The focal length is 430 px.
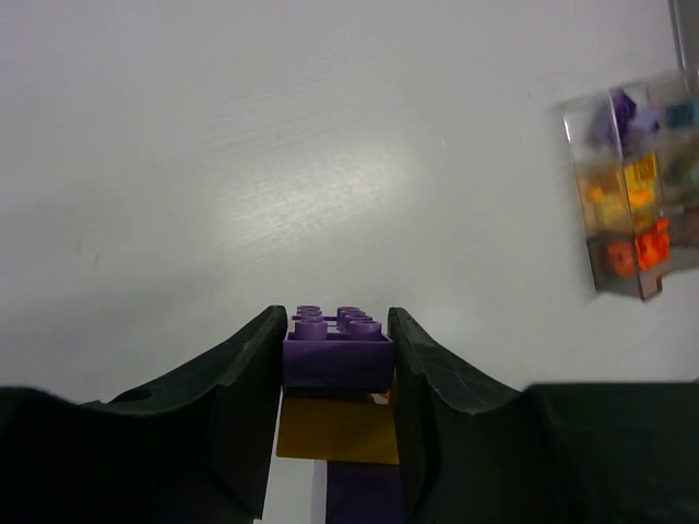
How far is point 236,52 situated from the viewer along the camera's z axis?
0.356 meters

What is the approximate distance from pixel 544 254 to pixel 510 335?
0.105m

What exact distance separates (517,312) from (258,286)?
30.2 cm

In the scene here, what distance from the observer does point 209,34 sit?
0.347m

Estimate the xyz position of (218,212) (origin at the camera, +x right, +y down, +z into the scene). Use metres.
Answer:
(-0.113, -0.047, 0.360)

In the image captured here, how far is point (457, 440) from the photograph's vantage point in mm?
51

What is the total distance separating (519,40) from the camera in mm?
467

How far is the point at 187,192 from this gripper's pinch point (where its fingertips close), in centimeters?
25.1

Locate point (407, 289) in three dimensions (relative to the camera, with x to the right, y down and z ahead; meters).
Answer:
(0.057, 0.022, 0.438)

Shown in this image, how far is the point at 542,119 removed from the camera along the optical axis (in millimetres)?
489

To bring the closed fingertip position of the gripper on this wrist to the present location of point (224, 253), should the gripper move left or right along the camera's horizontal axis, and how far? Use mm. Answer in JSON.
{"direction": "left", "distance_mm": 104}

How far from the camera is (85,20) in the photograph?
12.34 inches

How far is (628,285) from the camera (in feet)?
1.653

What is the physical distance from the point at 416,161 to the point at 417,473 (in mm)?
387

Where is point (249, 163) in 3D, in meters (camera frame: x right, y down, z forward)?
(-0.089, -0.090, 0.367)

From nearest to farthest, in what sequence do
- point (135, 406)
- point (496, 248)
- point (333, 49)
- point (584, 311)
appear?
1. point (135, 406)
2. point (333, 49)
3. point (496, 248)
4. point (584, 311)

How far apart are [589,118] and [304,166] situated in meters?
0.370

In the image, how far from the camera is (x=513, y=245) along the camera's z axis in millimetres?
487

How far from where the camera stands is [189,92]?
344 millimetres

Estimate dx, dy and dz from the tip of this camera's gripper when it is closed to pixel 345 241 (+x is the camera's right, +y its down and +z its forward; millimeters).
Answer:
(-1, -41, 257)

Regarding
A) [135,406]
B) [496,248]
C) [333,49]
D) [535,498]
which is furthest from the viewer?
[496,248]

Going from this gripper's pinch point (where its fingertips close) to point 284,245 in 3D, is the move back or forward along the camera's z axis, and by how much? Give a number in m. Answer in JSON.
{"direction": "forward", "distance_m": 0.235}

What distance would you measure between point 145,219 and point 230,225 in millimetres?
67

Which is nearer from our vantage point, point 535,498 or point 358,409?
point 535,498

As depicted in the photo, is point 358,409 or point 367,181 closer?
point 358,409

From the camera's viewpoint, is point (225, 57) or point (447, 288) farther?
point (447, 288)

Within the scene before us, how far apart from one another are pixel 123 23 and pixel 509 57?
0.377m
